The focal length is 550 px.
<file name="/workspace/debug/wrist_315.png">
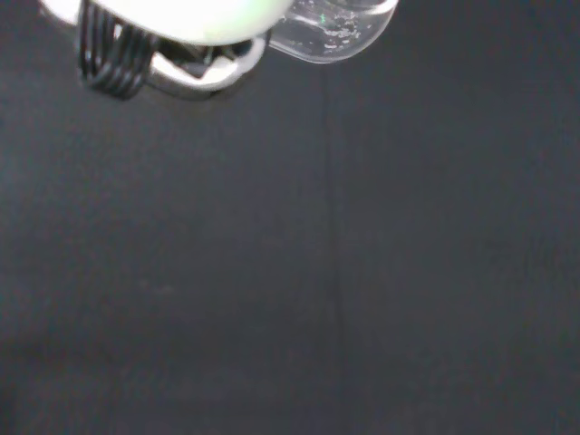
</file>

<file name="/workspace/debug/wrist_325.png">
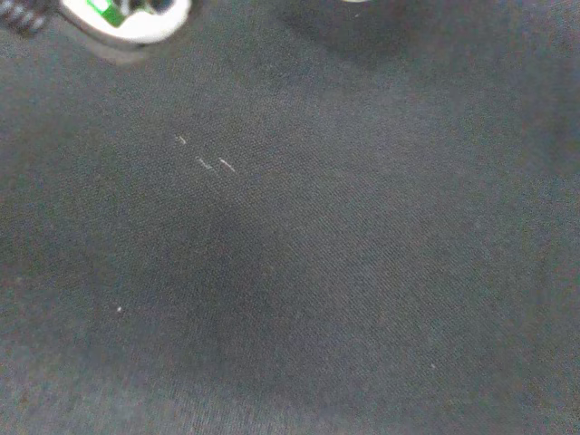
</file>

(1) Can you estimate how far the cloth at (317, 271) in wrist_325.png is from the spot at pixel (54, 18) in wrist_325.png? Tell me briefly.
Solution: Approximately 0.106 m.
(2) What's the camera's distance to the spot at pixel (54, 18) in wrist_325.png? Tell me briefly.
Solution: Its depth is about 0.163 m.
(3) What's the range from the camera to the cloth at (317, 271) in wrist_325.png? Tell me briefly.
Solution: It's roughly 0.155 m from the lens.
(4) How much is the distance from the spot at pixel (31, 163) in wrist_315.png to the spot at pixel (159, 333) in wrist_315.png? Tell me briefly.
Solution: They're about 0.137 m apart.
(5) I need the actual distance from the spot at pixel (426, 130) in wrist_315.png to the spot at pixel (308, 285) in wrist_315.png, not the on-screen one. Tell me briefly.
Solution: I get 0.157 m.
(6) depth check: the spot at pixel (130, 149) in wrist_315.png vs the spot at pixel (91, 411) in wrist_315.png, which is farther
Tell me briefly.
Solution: The spot at pixel (130, 149) in wrist_315.png lies farther out.
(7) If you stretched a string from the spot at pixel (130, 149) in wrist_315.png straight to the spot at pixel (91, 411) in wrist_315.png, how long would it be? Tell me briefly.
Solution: I'd say 0.163 m.
